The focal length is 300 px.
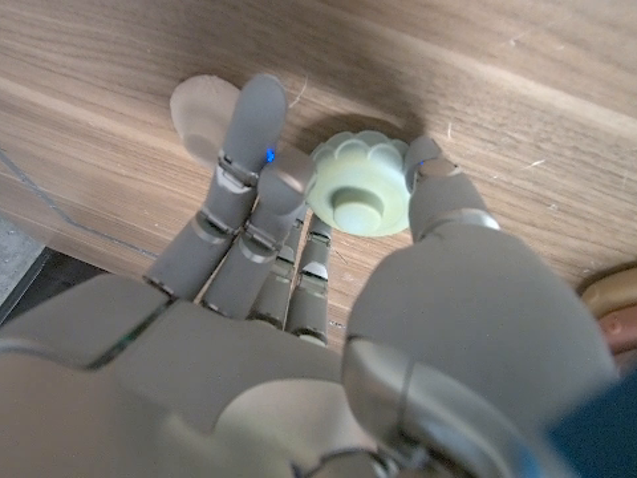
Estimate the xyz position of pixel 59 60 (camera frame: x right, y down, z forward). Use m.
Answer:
(-0.152, -0.096, 0.162)

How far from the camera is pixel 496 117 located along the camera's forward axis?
0.13 m

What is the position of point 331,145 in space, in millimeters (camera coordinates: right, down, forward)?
(5, -37, 132)

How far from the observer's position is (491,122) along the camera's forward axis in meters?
0.13

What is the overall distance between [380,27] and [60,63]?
0.18 m

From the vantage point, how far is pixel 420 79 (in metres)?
0.12

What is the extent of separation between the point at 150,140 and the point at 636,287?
291 mm

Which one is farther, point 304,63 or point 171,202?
point 171,202

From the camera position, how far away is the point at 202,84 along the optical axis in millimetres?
139

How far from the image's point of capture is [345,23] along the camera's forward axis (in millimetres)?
113

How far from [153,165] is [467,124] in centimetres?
21.4

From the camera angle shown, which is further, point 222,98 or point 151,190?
point 151,190

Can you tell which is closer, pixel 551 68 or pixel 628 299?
pixel 551 68

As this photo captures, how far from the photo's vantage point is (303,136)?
160 mm

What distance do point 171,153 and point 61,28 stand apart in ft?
0.26

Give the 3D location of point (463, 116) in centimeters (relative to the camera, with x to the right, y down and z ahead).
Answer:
(5.9, -4.7, 13.1)

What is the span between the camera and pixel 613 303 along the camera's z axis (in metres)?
0.17

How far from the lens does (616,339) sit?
170 millimetres

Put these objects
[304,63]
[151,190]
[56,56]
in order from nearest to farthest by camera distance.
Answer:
[304,63], [56,56], [151,190]

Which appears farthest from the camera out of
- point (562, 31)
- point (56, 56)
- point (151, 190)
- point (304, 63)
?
point (151, 190)

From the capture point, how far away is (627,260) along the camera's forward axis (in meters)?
0.17

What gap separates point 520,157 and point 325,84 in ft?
0.29
